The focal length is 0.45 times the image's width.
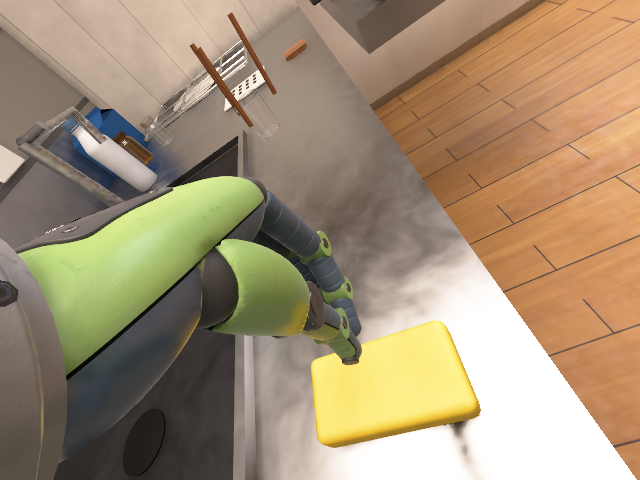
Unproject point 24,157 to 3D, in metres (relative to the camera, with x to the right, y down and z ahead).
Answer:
(-0.909, -0.254, 0.927)

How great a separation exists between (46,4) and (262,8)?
74.7 cm

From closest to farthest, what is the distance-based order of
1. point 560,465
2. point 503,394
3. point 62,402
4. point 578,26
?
point 62,402 → point 560,465 → point 503,394 → point 578,26

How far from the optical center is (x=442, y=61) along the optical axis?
6.599ft

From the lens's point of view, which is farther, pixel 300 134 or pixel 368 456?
pixel 300 134

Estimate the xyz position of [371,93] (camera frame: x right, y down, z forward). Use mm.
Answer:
(356, -1013, 2084)

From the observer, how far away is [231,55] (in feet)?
4.14

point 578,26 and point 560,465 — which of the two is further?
point 578,26

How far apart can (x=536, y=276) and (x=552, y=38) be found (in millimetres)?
1463

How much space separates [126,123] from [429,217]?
1265 mm

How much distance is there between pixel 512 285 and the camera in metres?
1.10

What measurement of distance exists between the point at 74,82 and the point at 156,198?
5.328 feet

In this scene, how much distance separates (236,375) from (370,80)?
6.972 feet

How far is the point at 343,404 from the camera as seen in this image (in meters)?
0.25

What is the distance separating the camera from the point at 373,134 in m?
0.48

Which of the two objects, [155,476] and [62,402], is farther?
[155,476]

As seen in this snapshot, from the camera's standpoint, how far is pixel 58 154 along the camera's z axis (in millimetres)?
1034

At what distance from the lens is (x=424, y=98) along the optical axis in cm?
195.4

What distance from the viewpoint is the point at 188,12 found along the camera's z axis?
113.9cm

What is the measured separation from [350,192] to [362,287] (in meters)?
0.15

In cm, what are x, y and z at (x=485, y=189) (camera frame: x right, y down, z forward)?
(75.1, -22.9, 136.7)

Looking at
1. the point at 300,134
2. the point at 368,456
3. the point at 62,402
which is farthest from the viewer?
the point at 300,134

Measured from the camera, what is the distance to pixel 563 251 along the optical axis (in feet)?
3.52
